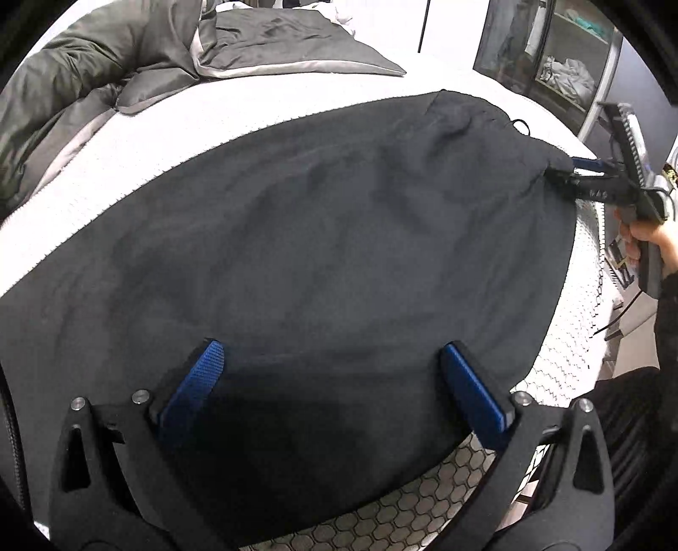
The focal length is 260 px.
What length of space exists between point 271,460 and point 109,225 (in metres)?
0.206

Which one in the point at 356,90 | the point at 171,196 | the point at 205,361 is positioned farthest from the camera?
the point at 356,90

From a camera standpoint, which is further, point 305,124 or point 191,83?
point 191,83

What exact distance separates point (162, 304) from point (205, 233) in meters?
0.051

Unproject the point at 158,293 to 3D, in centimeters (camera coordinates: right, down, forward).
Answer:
(-10.1, 1.3, 12.8)

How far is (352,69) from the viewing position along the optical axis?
0.457 m

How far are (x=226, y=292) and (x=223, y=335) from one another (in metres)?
0.023

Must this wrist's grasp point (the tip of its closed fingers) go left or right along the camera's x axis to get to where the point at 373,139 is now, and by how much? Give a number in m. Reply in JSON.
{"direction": "right", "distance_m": 0.037}

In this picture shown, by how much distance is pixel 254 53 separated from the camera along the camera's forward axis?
0.458 m

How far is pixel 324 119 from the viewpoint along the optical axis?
0.741 feet

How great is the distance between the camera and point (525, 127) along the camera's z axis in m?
0.317

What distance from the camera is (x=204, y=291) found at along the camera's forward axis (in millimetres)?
129

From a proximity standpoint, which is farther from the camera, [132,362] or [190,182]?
[190,182]

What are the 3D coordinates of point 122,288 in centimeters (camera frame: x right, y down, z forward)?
(-13.6, 1.2, 13.0)

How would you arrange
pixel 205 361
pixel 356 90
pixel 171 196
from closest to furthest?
pixel 205 361 → pixel 171 196 → pixel 356 90

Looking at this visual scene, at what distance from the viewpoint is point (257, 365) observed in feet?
0.364

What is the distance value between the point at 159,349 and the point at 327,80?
50.6cm

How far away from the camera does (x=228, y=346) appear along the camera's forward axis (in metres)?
0.116

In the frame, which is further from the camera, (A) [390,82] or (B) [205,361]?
(A) [390,82]

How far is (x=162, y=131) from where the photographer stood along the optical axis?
1.066 feet

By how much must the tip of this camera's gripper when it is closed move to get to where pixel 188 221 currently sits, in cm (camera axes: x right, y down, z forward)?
(-9.6, -6.8, 2.6)

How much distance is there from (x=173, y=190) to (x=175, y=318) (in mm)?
111

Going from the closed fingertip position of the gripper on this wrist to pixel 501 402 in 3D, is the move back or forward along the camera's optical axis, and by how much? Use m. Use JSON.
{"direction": "back", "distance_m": 0.066}

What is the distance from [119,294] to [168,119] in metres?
0.395

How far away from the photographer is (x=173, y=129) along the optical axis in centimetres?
32.7

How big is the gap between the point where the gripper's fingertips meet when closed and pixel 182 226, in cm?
12.0

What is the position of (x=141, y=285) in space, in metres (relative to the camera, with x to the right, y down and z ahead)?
(-0.118, 0.009, 0.131)
